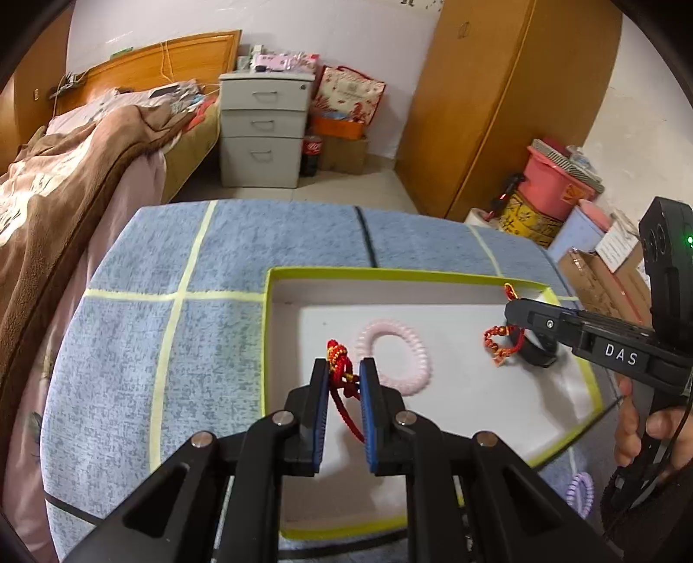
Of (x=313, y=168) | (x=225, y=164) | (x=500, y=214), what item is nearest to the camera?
(x=500, y=214)

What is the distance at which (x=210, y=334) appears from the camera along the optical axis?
159mm

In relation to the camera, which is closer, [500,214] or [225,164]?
[500,214]

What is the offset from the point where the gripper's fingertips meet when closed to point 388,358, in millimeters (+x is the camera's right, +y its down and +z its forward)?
(31, 6, 44)

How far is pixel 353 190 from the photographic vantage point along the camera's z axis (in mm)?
1347

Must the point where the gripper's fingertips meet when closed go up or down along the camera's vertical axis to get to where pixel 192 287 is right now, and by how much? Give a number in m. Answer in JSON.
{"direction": "up", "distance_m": 0.042}

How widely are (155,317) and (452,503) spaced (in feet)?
0.64

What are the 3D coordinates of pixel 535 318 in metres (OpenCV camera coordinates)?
(0.130, 0.014, 0.145)

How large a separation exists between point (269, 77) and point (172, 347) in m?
1.12

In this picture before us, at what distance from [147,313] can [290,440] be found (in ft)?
0.52

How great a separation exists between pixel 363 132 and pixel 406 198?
461 millimetres

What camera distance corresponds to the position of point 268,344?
0.14 metres

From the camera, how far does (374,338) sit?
0.18m

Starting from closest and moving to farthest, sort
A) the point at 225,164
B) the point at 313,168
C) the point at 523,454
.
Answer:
the point at 523,454 < the point at 225,164 < the point at 313,168

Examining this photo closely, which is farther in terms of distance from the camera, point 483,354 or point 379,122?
point 379,122

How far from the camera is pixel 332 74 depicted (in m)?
1.02

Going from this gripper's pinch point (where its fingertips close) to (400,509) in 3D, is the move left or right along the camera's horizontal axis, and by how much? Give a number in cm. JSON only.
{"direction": "right", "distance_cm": 3.3}

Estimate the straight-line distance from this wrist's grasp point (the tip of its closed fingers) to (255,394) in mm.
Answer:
57

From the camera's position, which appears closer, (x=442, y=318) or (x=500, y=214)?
(x=442, y=318)

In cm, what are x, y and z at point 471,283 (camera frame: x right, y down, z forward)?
(10.8, -1.2, 20.5)

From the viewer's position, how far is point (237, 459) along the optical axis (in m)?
0.06

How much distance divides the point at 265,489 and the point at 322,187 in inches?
55.26

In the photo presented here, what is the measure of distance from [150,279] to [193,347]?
79mm

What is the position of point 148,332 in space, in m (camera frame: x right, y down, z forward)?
(-0.134, 0.024, 0.147)

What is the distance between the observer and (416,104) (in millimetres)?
1220

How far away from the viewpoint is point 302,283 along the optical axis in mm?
176

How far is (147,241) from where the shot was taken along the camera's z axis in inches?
7.69
